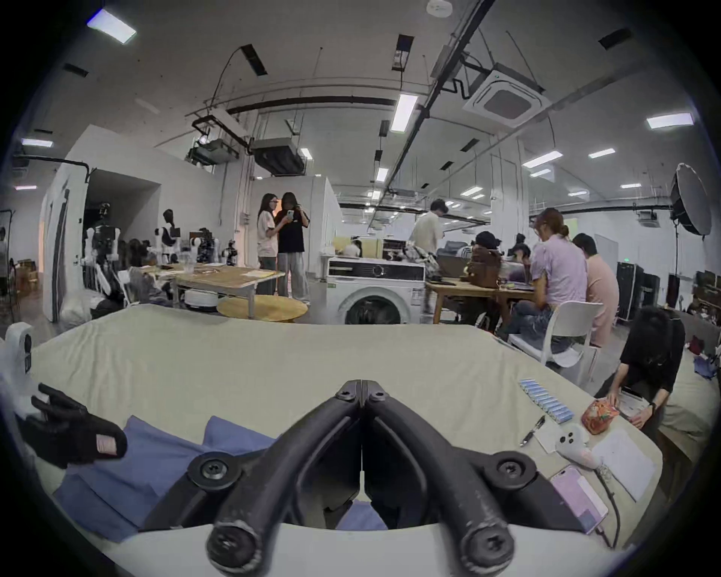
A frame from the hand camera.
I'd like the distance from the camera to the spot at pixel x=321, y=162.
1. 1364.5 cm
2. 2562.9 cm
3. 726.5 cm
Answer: 3
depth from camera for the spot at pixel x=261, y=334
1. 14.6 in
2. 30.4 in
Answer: 2
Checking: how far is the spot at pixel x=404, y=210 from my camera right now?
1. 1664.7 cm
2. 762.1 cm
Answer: 2
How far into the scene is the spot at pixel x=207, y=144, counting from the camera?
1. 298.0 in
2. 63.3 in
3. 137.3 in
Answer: 3
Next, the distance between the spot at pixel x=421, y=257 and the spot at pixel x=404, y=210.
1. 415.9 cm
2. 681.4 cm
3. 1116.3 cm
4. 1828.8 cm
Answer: 2
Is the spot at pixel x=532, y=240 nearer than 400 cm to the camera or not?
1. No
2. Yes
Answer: 1
